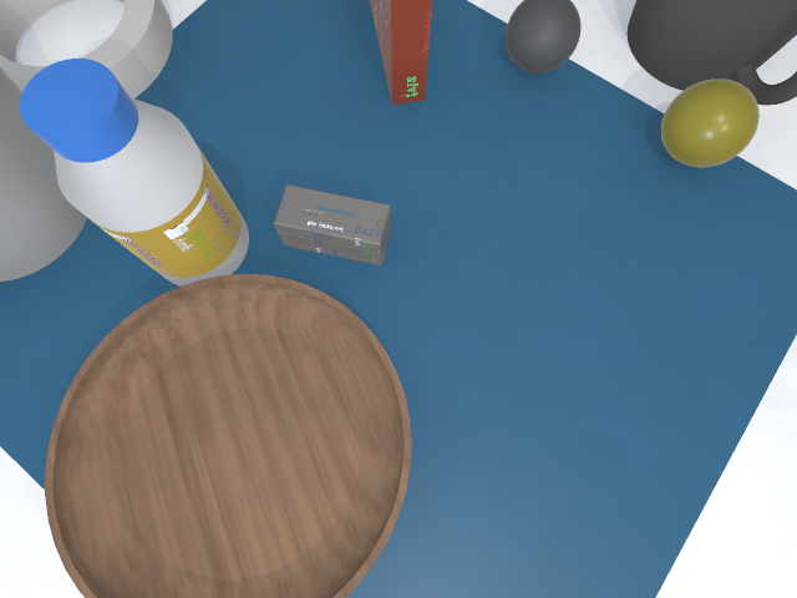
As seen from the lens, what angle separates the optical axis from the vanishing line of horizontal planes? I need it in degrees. 72 deg.
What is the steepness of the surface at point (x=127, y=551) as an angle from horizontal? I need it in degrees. 22 deg.
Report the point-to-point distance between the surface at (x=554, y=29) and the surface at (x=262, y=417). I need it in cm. 24.2 centimetres.
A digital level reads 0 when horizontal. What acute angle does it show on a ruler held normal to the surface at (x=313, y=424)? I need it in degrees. 90 deg.
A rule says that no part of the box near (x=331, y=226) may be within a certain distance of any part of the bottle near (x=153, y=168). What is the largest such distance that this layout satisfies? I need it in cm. 1.9 centimetres.
